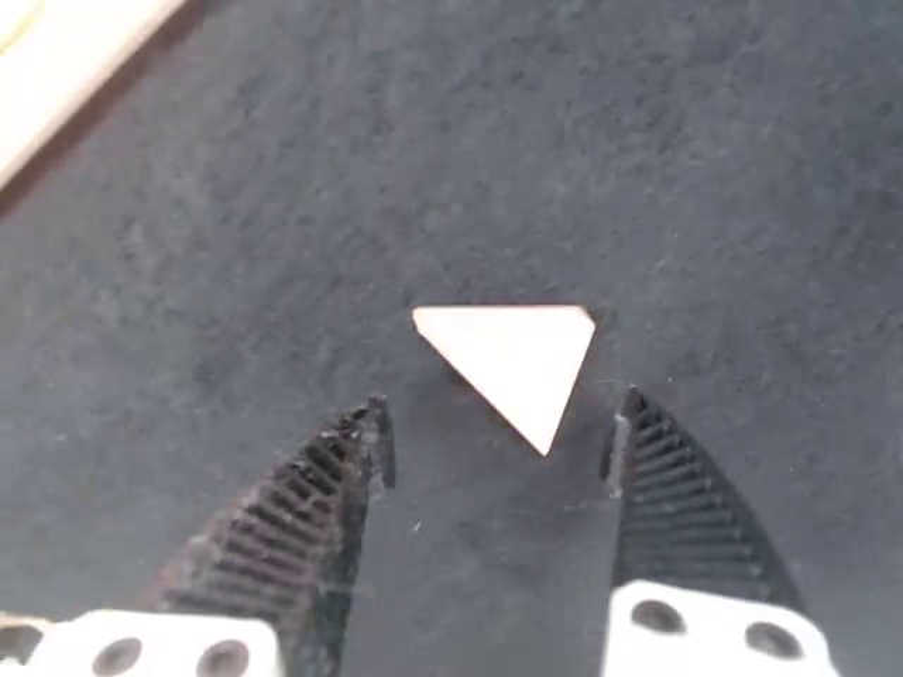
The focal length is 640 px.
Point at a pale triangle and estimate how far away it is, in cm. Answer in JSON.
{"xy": [514, 353], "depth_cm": 13.5}
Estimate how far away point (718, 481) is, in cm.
9.8
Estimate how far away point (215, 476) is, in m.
0.144
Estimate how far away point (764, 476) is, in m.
0.156
